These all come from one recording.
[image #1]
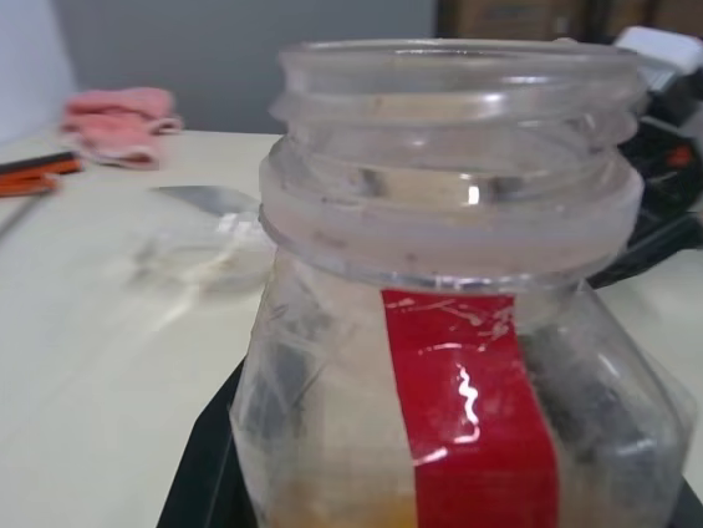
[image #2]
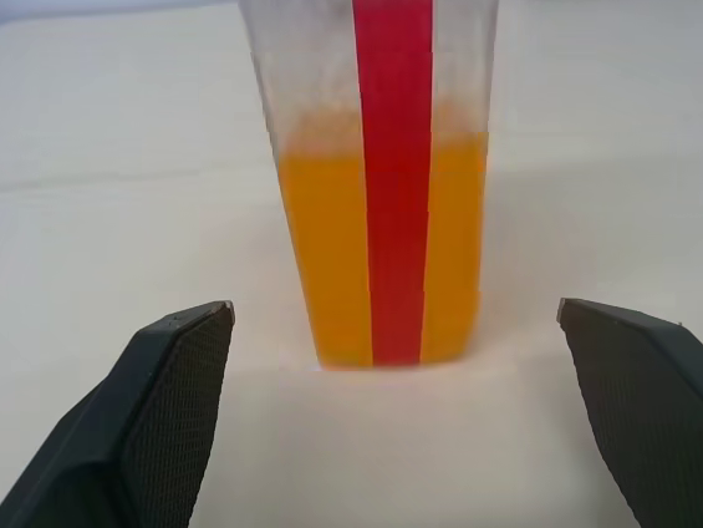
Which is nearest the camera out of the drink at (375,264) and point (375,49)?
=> point (375,49)
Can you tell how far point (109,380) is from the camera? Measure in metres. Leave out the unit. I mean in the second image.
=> 0.066
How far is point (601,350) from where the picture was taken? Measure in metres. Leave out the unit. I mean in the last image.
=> 0.086
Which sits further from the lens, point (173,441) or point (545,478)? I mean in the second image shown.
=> point (545,478)
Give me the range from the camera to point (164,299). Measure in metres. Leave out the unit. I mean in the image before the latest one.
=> 0.328
